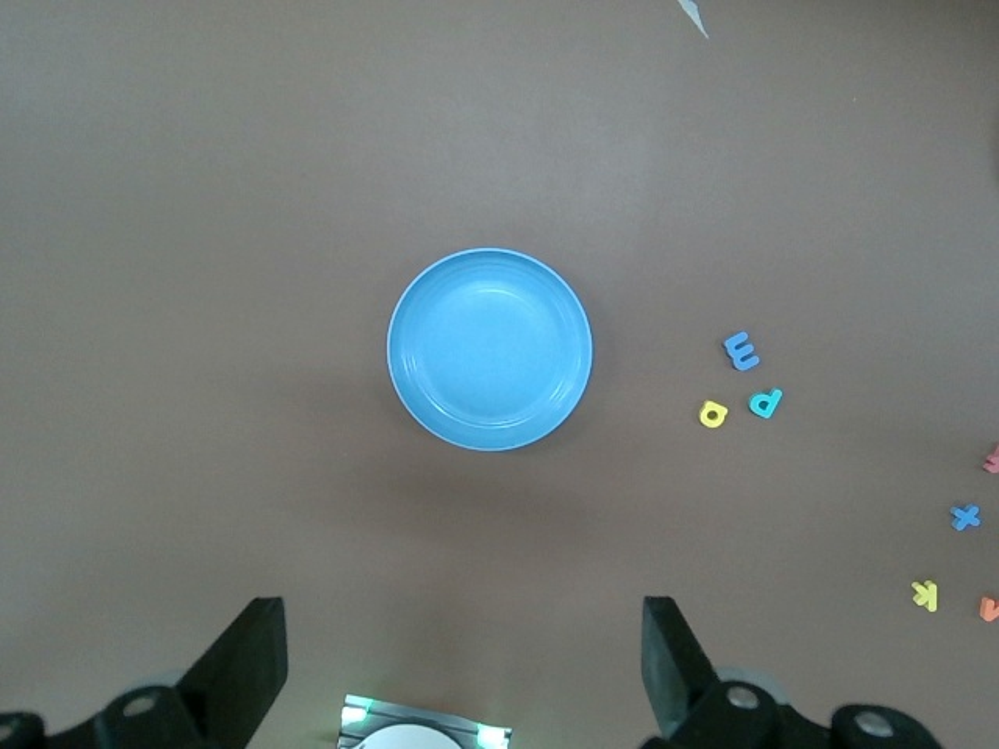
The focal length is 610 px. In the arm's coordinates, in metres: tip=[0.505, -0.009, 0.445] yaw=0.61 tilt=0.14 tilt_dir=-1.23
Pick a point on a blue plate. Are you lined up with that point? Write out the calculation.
Blue plate: at (487, 348)
Spot straight below the gripper: (510, 343)
Offset right in the picture ≈ -0.023 m
Offset up in the picture ≈ -0.005 m
Picture right, in the arm's axes = (cos(yaw), sin(yaw)) = (cos(0.61), sin(0.61)) = (0.820, 0.573)
Picture up, in the arm's axes = (-sin(yaw), cos(yaw)) = (-0.573, 0.820)
Move = offset right * picture right + offset up * picture up = -0.023 * (0.820, 0.573) + (-0.005) * (-0.573, 0.820) = (-0.016, -0.017) m
Target = tip + move = (0.505, -0.009) + (-0.016, -0.017) = (0.489, -0.026) m
Distance to move = sqrt((-0.016)^2 + (-0.017)^2) = 0.023 m
Lined up (within 0.02 m)? 0.023 >= 0.02, so no
